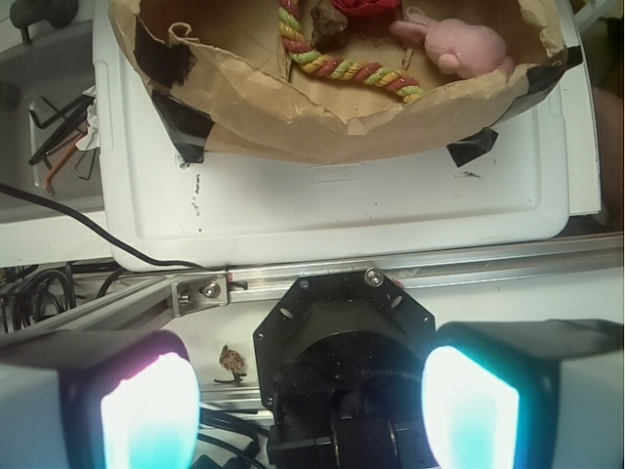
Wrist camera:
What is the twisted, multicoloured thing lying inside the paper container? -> It's a piece of braided rope.
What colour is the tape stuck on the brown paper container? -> The tape is black.
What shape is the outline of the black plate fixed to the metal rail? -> Roughly octagonal
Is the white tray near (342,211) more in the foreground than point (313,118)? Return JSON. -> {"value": false}
